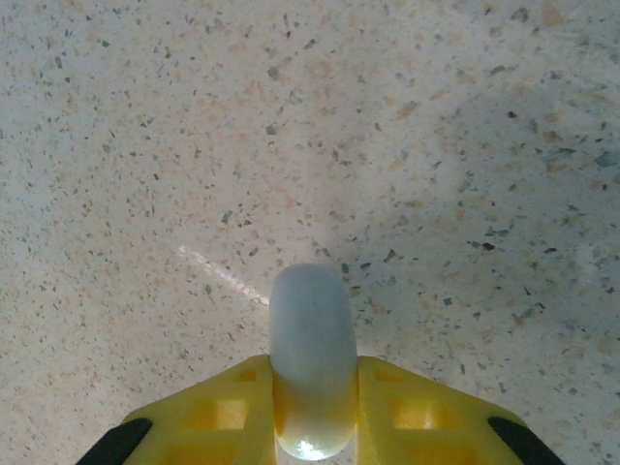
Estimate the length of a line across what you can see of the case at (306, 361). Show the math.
Actual size: about 1.9 cm
Endpoints: (270, 361), (356, 361)
Size in the image = 356 - 270 = 86 px
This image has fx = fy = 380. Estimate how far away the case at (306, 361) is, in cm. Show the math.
Distance from the camera = focal length * actual size / size in the image = 380 * 1.9 / 86 = 8.4 cm
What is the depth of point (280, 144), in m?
0.123
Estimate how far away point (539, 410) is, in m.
0.110
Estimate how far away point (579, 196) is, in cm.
9.4
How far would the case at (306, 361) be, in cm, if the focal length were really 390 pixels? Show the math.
Distance from the camera = focal length * actual size / size in the image = 390 * 1.9 / 86 = 8.6 cm
